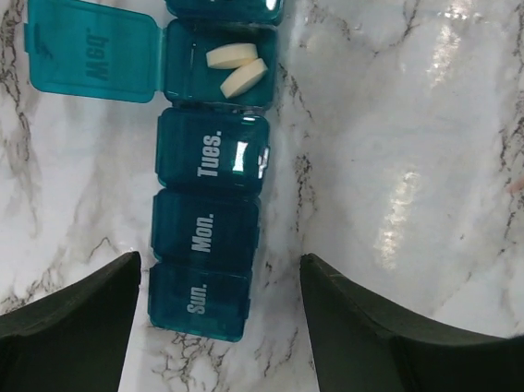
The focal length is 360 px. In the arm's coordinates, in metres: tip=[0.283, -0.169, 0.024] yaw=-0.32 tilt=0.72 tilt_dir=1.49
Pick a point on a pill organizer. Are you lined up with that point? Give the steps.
Pill organizer: at (210, 168)
Going straight down, the gripper lands at: (219, 263)
Offset right in the picture ≈ 0.001 m
Offset up in the picture ≈ 0.039 m
Picture right, in the arm's axes = (cos(yaw), sin(yaw)) = (cos(-0.32), sin(-0.32)) = (0.949, -0.315)
Picture up, in the arm's axes = (-sin(yaw), cos(yaw)) = (0.315, 0.949)
Move = offset right · picture right + offset up · picture up = 0.001 · (0.949, -0.315) + 0.039 · (0.315, 0.949) = (0.013, 0.037) m
Target = tip + move = (0.283, -0.169) + (0.013, 0.037) = (0.296, -0.132) m
Distance to move = √(0.013² + 0.037²) = 0.039 m
Lined up (within 0.02 m)? 0.039 ≥ 0.02, so no
